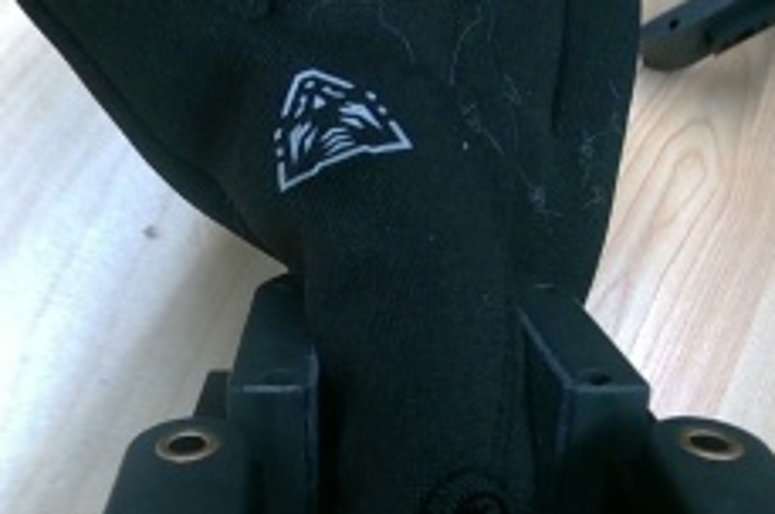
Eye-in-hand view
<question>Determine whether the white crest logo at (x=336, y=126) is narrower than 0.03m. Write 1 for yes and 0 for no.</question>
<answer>1</answer>
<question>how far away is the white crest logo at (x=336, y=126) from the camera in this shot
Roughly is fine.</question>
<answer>About 10cm.</answer>
